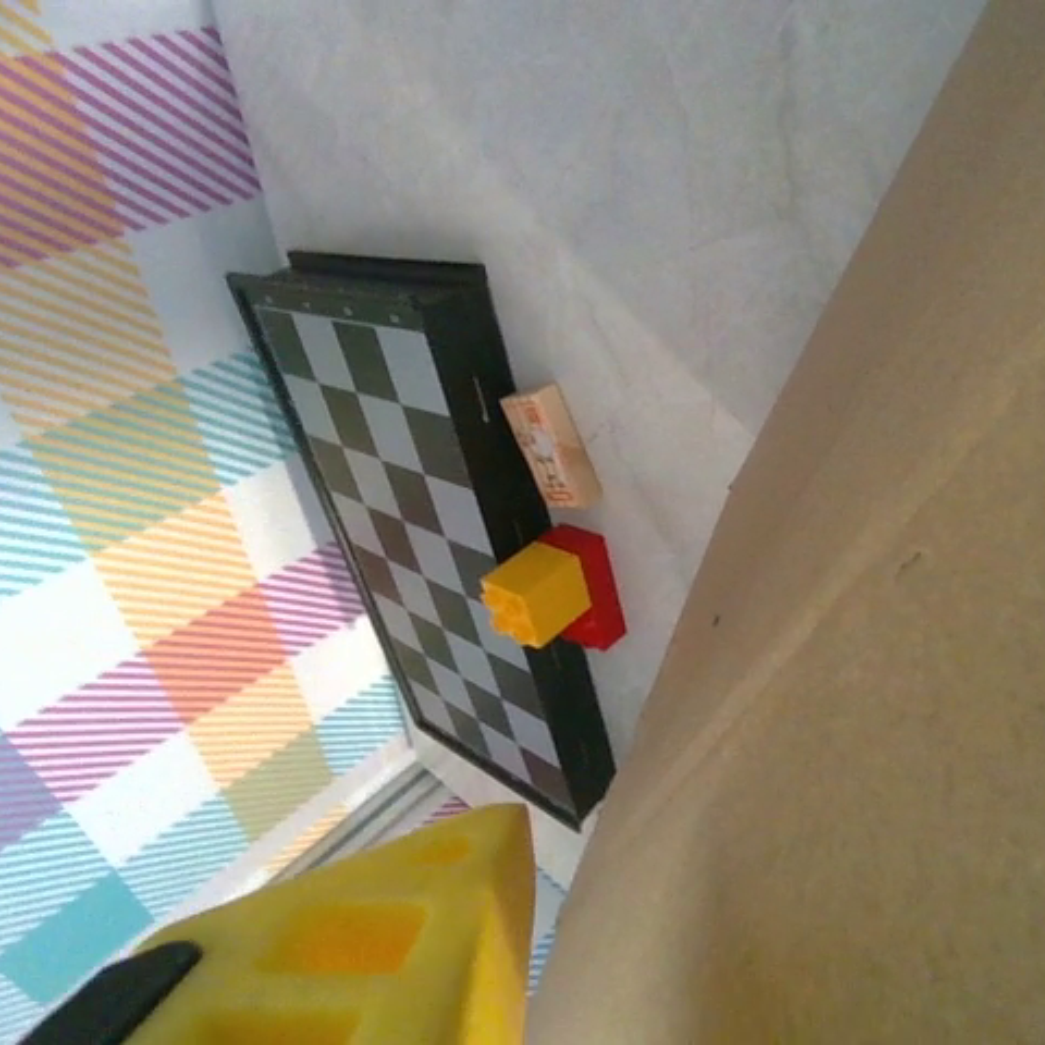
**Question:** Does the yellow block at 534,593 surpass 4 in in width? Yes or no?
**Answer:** no

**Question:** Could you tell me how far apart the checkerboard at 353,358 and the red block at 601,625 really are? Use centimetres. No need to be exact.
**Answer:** about 19 cm

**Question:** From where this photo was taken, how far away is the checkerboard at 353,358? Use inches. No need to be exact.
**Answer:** about 17 in

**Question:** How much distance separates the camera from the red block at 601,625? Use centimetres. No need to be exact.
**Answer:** about 45 cm

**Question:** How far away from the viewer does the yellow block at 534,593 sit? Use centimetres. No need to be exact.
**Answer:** about 41 cm

